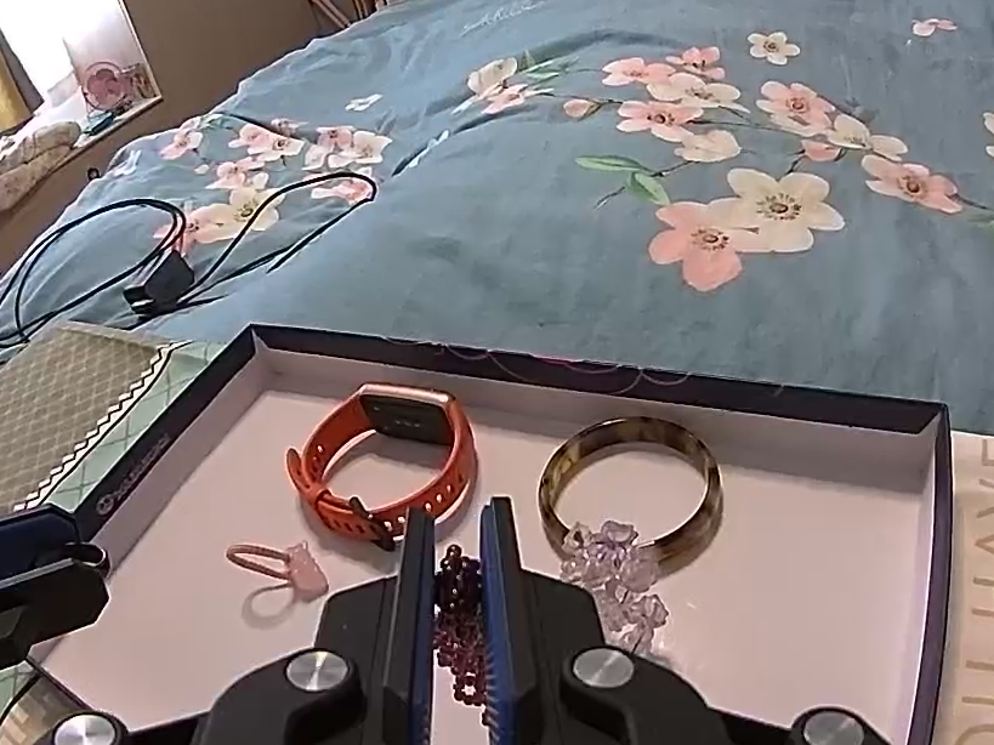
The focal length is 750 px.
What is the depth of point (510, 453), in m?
0.281
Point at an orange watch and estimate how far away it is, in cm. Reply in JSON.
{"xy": [375, 411], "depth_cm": 29.6}
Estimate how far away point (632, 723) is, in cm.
6.9
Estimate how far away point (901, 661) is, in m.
0.172
